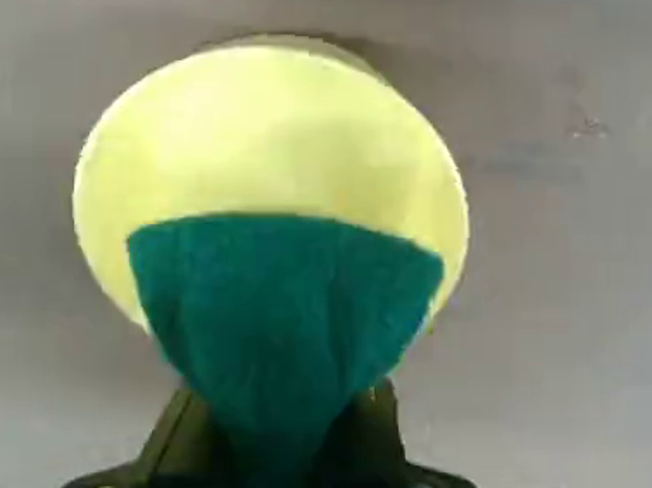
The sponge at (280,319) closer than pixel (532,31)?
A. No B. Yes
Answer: B
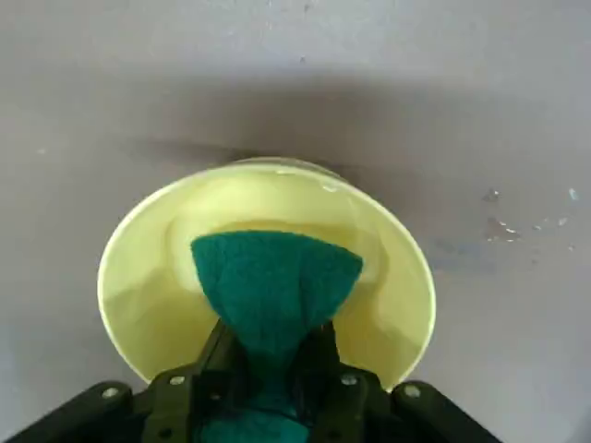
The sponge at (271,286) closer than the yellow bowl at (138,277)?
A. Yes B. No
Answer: A
